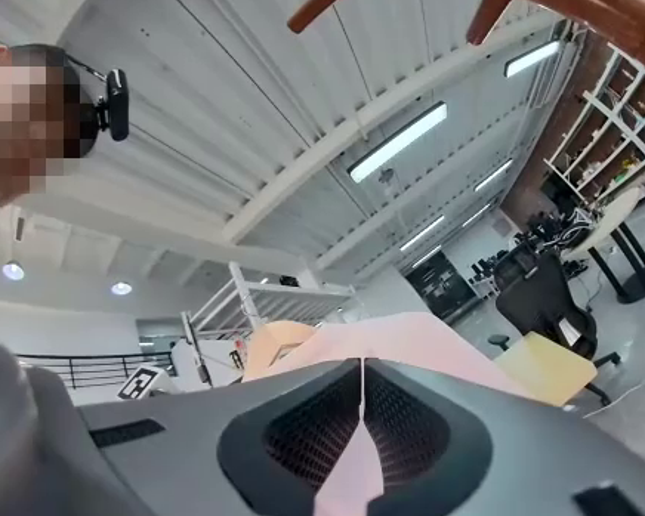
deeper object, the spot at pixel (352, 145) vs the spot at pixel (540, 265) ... the spot at pixel (352, 145)
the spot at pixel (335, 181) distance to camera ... 2.59 m
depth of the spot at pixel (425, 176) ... 3.41 m
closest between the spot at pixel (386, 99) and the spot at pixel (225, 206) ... the spot at pixel (386, 99)
